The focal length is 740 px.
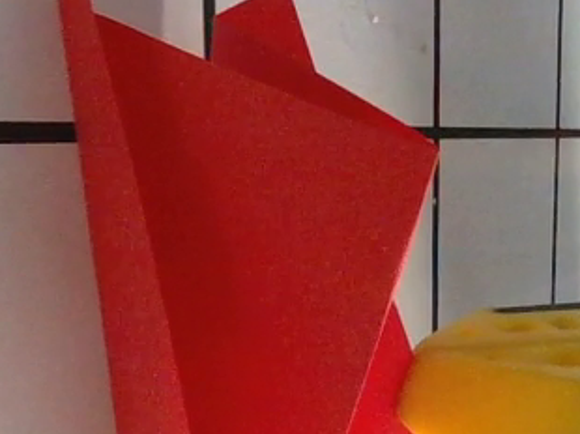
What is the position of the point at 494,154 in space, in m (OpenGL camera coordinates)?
(0.074, 0.022, -0.277)

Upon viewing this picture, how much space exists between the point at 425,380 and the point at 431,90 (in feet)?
0.388

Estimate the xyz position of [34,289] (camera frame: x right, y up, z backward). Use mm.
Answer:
(-48, -14, -135)

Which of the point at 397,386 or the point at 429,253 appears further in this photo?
the point at 429,253

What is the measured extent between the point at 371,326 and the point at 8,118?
0.074 metres

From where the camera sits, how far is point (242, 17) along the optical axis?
16.3 centimetres

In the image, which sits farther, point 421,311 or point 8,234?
point 421,311

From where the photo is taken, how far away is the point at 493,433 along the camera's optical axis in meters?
0.141

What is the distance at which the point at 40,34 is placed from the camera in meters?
0.134

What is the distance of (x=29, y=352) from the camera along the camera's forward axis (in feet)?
0.442

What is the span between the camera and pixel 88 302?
0.144m

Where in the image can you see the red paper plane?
[253,264]

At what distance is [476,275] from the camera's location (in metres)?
0.271

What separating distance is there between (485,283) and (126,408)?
0.555 ft

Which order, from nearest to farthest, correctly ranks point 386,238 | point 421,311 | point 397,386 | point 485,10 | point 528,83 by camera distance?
1. point 386,238
2. point 397,386
3. point 421,311
4. point 485,10
5. point 528,83

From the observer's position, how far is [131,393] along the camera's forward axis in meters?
0.140

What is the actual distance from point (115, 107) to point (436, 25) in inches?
5.71

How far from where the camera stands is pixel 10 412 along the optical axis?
0.132 m
